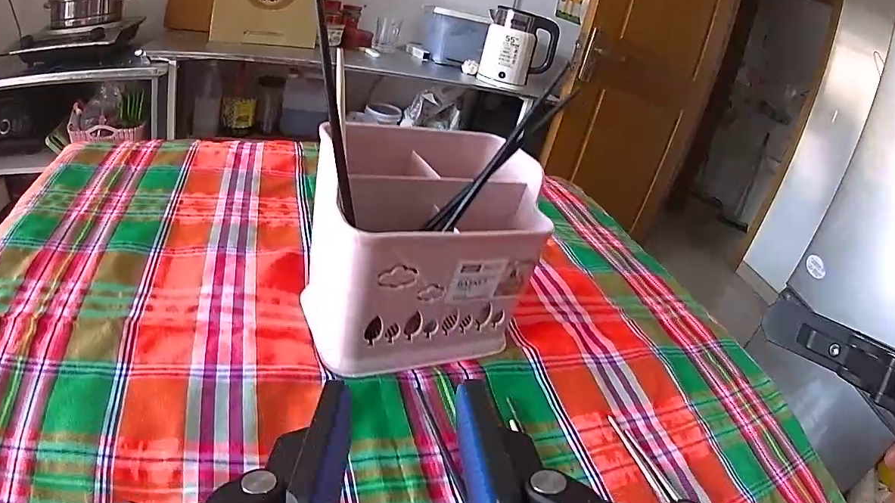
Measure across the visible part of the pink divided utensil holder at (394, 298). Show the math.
Real span: about 17.2 cm
Edge pixels: (418, 366), (437, 130)
Span in pixels = sqrt((437 - 418)^2 + (366 - 130)^2) = 237 px
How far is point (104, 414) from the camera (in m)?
0.224
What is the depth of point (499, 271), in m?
0.303
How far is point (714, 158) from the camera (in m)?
2.959
